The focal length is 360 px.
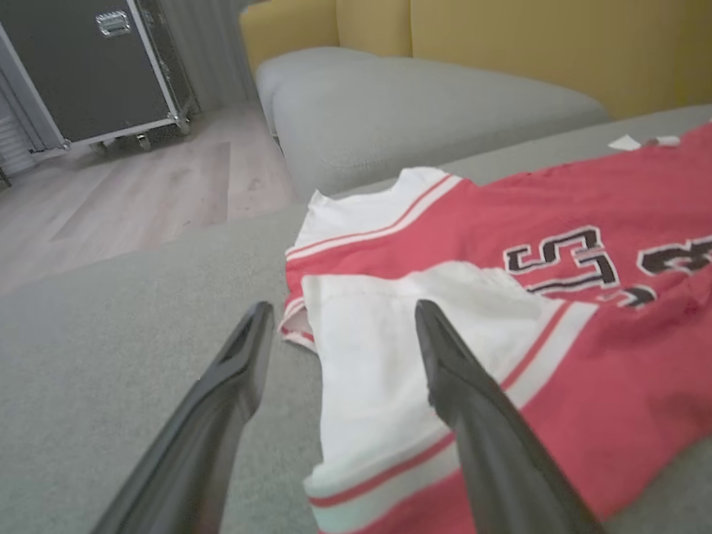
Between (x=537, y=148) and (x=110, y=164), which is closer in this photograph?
(x=537, y=148)

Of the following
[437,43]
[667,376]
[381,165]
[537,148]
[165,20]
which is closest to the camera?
[667,376]

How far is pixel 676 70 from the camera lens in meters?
0.610

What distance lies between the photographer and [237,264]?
29.5 centimetres

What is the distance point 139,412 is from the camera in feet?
0.609

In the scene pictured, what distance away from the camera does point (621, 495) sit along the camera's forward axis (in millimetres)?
121

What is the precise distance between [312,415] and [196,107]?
137.95 inches

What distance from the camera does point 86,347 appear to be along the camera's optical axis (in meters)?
0.240

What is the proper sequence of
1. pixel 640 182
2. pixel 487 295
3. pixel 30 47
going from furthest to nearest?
pixel 30 47 > pixel 640 182 > pixel 487 295

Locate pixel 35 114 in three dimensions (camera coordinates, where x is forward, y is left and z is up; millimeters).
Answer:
(2749, 2557, 1223)

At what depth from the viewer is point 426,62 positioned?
3.912ft

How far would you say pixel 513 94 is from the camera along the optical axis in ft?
2.310

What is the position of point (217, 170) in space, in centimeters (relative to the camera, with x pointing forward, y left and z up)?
(176.2, 67.6, 47.3)

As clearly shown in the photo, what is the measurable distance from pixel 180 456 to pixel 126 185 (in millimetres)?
2098

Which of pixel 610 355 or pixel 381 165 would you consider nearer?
pixel 610 355

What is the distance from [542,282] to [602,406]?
0.087 metres

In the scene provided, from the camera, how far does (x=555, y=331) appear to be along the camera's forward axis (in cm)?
17.1

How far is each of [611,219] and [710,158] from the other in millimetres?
163

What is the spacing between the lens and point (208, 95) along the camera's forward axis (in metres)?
3.145

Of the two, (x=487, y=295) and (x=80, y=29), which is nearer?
(x=487, y=295)

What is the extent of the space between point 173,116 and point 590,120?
2.294 m

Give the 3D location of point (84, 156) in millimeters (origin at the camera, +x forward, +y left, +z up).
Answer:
(2488, 1929, 791)

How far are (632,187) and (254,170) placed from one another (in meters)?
1.590
